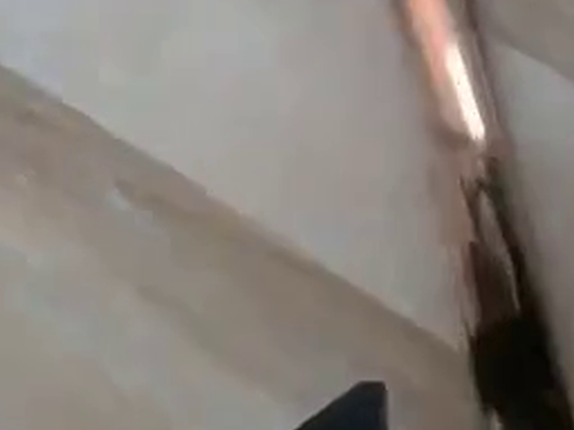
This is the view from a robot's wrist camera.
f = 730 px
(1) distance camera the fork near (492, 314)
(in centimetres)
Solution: 11.7 cm
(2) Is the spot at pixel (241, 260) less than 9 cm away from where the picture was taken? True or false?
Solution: False
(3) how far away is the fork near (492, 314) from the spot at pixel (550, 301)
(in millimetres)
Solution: 10 mm
